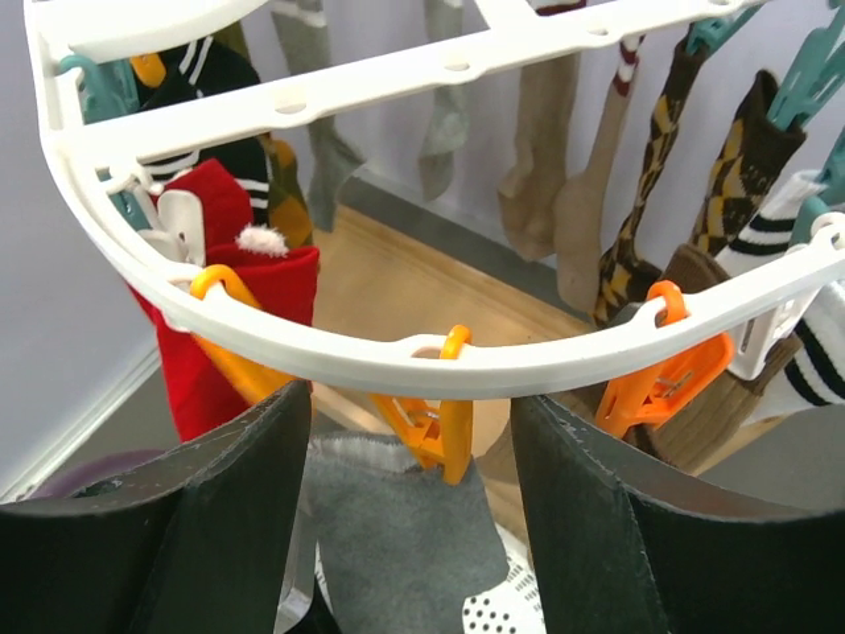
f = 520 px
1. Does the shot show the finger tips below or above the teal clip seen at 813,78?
In the shot, the finger tips are below the teal clip seen at 813,78.
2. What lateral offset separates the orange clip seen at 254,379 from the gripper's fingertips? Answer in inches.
Estimate: 1.8 inches to the left.
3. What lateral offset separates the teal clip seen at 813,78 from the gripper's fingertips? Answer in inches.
Estimate: 7.0 inches to the right.
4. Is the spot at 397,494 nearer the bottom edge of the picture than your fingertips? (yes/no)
Yes.
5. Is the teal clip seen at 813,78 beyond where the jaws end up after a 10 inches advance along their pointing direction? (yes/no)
no
